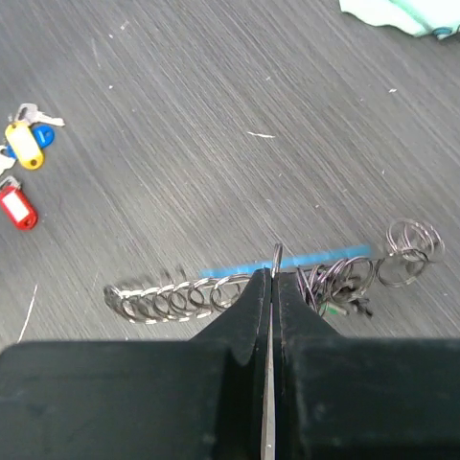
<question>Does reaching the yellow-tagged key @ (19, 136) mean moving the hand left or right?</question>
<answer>left</answer>
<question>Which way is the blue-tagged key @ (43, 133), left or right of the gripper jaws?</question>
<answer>left</answer>
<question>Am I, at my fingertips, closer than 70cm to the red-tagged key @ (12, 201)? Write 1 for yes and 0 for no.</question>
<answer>1</answer>
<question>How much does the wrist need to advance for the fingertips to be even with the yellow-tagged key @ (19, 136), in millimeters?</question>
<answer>221mm</answer>
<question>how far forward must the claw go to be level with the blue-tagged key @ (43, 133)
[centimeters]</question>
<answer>22.8cm</answer>
